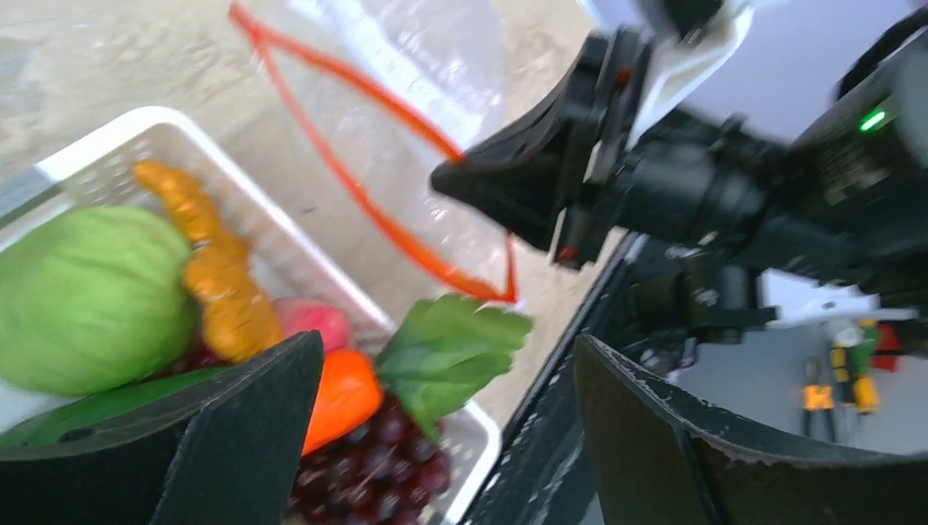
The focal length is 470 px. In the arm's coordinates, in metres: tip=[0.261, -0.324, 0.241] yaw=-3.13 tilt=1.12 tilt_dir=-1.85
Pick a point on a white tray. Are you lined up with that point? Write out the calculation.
White tray: at (82, 177)
Where the gripper would land if lowered straight down: (297, 352)
Error right in the picture ≈ -0.124 m
Error up in the picture ≈ 0.081 m
Picture right, in the arm's axes = (cos(yaw), sin(yaw)) = (cos(-3.13), sin(-3.13)) = (-1.000, -0.012)
Picture up, in the arm's axes = (-sin(yaw), cos(yaw)) = (0.012, -1.000)
Move = error right × picture right + error up × picture up = -0.124 × (-1.000, -0.012) + 0.081 × (0.012, -1.000) = (0.125, -0.080) m
Target = tip + move = (0.261, -0.324) + (0.125, -0.080) = (0.386, -0.404) m
Length of the move = √(0.125² + (-0.080)²) = 0.148 m
Lined up (within 0.02 m)? 0.148 ≥ 0.02, so no
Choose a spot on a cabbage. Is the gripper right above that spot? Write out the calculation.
Cabbage: at (97, 306)
Where the gripper would land if lowered straight down: (297, 352)
Error right in the picture ≈ -0.107 m
Error up in the picture ≈ 0.017 m
Picture right, in the arm's axes = (cos(yaw), sin(yaw)) = (cos(-3.13), sin(-3.13)) = (-1.000, -0.012)
Picture up, in the arm's axes = (-sin(yaw), cos(yaw)) = (0.012, -1.000)
Move = error right × picture right + error up × picture up = -0.107 × (-1.000, -0.012) + 0.017 × (0.012, -1.000) = (0.107, -0.016) m
Target = tip + move = (0.261, -0.324) + (0.107, -0.016) = (0.368, -0.340) m
Length of the move = √(0.107² + (-0.016)²) = 0.108 m
Lined up (within 0.02 m)? 0.108 ≥ 0.02, so no
